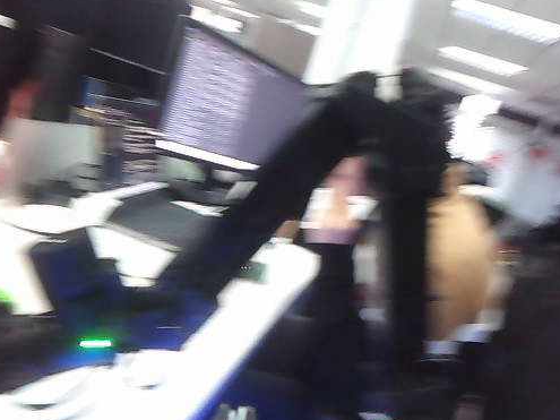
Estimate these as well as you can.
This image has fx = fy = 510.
Find the distance between the surface at [436, 418] and the camera. [centimeters] 51.0
Which of the surface at [46, 48] and the surface at [212, 106] is at the greater distance from the camera? surface at [212, 106]
Of the surface at [226, 419] and the surface at [349, 386], which has the smaller depth? surface at [226, 419]
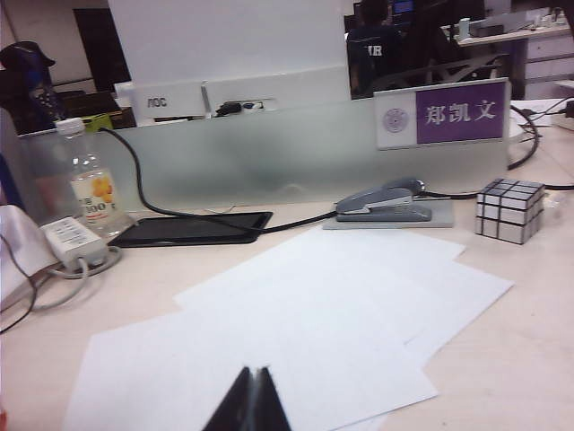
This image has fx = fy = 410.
Find the distance between the surface at [124, 305] and the camera. [centimeters] 50.3
Which of the surface at [364, 258] and the surface at [258, 153] is at the greater distance from the camera? surface at [258, 153]
Of the surface at [122, 210] and the surface at [411, 180], which has the smaller depth? surface at [411, 180]
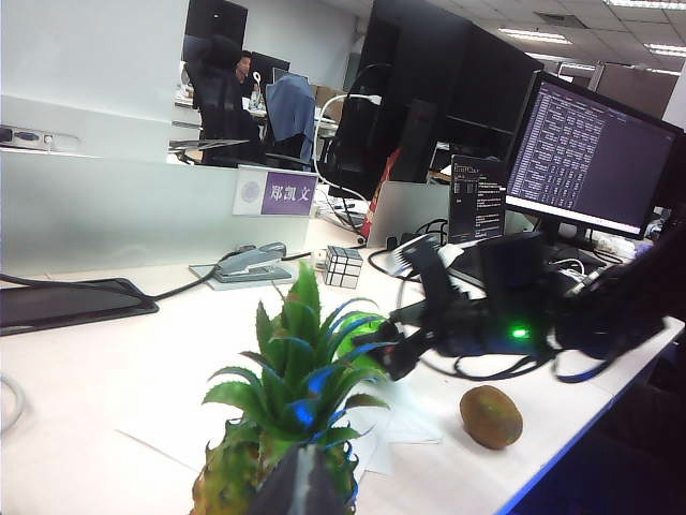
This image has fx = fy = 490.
Find the distance between the surface at [522, 269] and the camera. [centimeters] 43.8
Which of the surface at [122, 210] and the surface at [316, 393] is at the greater distance from the camera? surface at [122, 210]
Of the surface at [560, 172] and the surface at [167, 90], which has the smaller depth? surface at [167, 90]
